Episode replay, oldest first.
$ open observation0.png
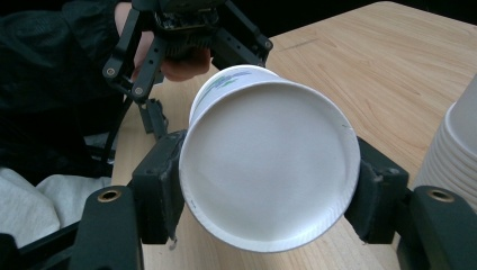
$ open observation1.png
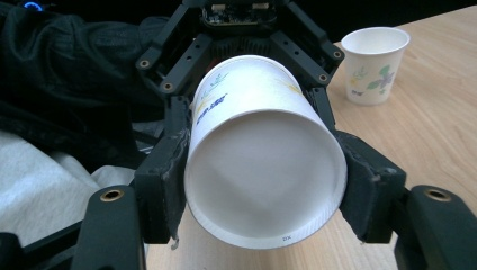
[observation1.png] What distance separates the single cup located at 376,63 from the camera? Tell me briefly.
Approximately 0.278 metres.
